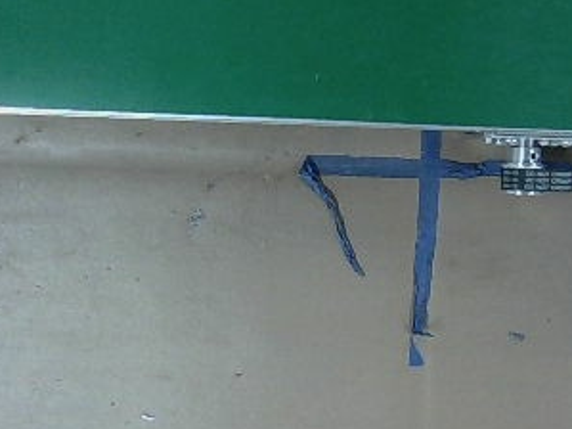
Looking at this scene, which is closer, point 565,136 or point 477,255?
point 565,136

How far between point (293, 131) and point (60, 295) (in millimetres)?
147

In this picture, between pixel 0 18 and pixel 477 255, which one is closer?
pixel 0 18

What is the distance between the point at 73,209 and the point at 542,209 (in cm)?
23.8

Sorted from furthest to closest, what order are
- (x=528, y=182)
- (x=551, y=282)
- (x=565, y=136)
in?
(x=551, y=282)
(x=528, y=182)
(x=565, y=136)

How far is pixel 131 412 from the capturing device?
0.464 m

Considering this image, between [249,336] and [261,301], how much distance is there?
0.019m

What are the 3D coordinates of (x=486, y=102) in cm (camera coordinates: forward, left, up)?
(37.8, -8.5, 4.7)

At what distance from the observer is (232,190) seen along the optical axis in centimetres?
45.6

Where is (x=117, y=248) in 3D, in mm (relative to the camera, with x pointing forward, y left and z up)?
(461, 86, -17)

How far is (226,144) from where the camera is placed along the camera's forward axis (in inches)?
17.92

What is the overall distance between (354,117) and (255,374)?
0.153m

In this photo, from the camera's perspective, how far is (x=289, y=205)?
45.5 centimetres

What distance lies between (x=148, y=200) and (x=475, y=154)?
0.167 meters

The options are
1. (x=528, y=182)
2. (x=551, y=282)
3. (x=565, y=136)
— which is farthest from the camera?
(x=551, y=282)

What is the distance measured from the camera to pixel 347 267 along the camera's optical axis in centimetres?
45.4

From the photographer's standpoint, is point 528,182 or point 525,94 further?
point 528,182

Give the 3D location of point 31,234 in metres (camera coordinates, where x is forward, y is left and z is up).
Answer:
(0.463, 0.130, -0.011)

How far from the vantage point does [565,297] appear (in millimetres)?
448

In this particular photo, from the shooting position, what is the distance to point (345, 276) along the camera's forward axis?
0.455 meters

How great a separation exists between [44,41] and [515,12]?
198 mm

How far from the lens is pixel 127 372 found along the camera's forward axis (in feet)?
1.519

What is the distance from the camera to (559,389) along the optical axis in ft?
1.477
